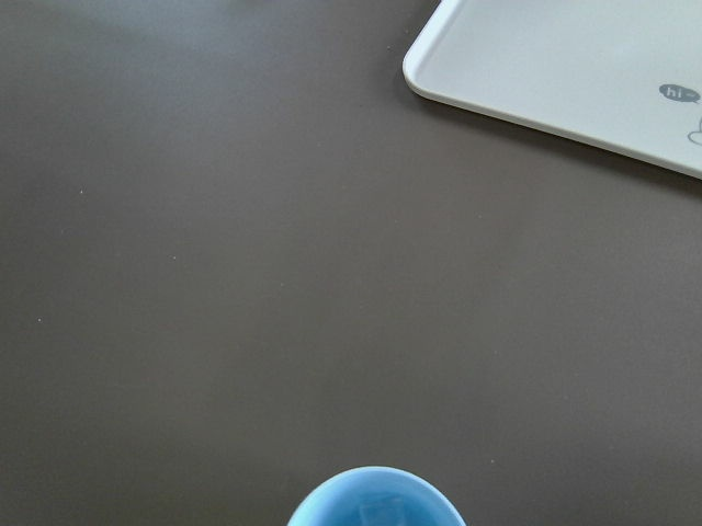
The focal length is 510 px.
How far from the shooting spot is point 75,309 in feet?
1.157

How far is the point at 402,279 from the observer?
335mm

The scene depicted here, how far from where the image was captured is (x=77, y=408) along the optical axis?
0.318 m

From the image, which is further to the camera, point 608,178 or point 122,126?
point 122,126

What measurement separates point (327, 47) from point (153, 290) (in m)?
0.261

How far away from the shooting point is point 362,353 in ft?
1.028

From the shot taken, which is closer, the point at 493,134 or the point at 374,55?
the point at 493,134

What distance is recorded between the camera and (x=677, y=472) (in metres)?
0.263

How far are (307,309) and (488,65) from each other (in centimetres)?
25.3

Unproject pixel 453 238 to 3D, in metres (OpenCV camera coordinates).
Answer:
(0.069, -0.016, 0.345)

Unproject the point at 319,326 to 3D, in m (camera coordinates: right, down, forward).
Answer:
(-0.021, 0.042, 0.326)

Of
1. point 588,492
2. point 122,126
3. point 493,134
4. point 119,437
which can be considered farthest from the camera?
point 122,126

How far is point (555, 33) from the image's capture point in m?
0.424

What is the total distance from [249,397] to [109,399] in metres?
0.091

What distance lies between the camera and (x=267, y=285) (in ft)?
1.129

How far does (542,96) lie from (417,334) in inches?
8.58

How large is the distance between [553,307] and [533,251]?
1.59 inches

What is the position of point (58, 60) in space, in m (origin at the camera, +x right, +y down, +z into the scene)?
(-0.284, -0.194, 0.488)

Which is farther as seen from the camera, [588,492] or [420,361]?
[420,361]

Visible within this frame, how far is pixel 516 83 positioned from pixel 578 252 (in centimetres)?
15.5

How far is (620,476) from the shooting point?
26.5 cm

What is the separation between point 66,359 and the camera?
335 mm

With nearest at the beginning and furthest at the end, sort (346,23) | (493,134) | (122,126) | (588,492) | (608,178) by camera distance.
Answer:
(588,492) < (608,178) < (493,134) < (122,126) < (346,23)
